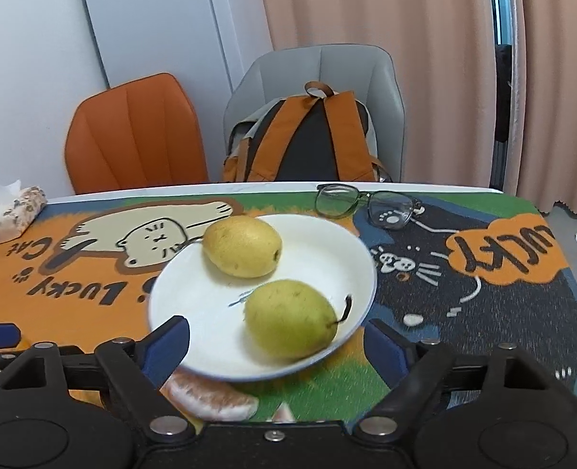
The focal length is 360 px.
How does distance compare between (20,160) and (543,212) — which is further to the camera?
(543,212)

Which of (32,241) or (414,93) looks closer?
(32,241)

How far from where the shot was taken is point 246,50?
1.053 meters

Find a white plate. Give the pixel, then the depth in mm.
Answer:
(178, 304), 324 mm

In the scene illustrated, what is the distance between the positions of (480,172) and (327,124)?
1102 millimetres

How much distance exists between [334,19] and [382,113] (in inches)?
32.51

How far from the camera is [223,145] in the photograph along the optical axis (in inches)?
46.11

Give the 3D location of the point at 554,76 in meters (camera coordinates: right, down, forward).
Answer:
(1.137, -0.667, 1.086)

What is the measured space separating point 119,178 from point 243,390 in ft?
3.440

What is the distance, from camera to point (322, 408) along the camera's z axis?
0.791 ft

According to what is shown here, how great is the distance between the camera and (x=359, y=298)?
283 millimetres

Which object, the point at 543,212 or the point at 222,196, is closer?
the point at 222,196

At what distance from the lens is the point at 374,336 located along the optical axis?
0.391 feet

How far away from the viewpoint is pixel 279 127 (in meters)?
0.770

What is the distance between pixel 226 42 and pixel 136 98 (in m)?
0.351

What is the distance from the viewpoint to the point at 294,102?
78.9cm

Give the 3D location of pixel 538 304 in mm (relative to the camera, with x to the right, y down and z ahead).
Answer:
(238, 65, 274)

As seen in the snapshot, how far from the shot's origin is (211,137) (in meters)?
1.166
